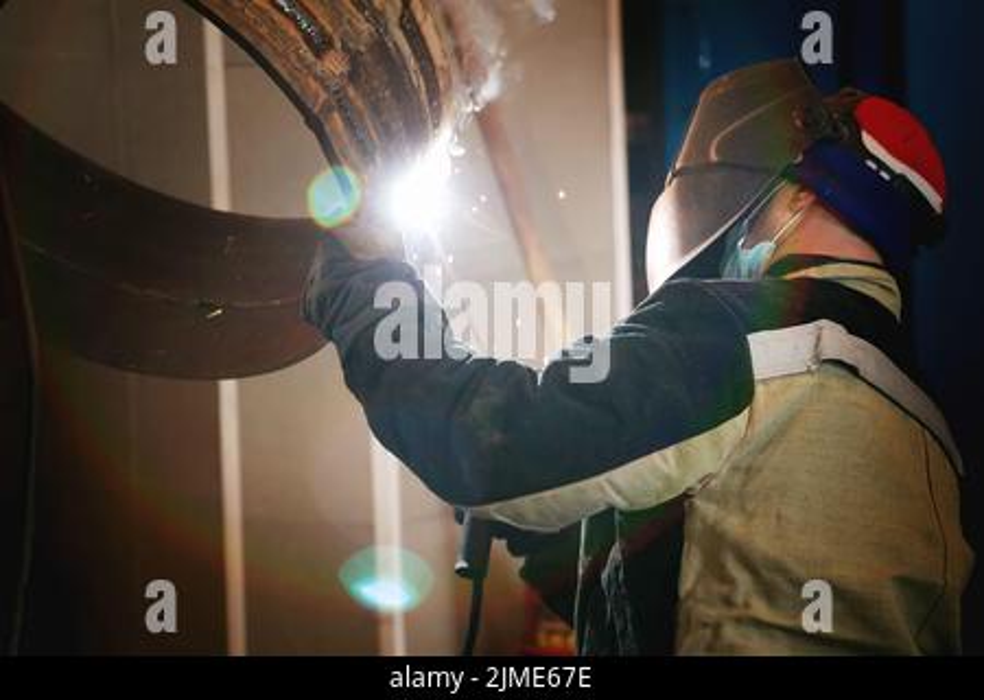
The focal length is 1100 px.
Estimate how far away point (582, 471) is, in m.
1.165
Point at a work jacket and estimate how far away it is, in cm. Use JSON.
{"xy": [698, 447], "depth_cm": 118.2}
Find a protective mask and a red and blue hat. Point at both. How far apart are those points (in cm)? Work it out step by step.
Protective mask: pixel (759, 250), depth ≈ 132.9 cm
Red and blue hat: pixel (877, 176), depth ≈ 130.5 cm
Difference in the image plane ≈ 16.0 cm
Depth difference = 132.9 - 130.5 = 2.4 cm
Straight-line distance = √(difference in the image plane² + depth difference²) = √(16.0² + 2.4²) = 16.2 cm
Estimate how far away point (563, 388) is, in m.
1.177
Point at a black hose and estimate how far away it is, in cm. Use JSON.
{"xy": [473, 617], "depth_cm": 143.2}
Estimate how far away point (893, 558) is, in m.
1.223
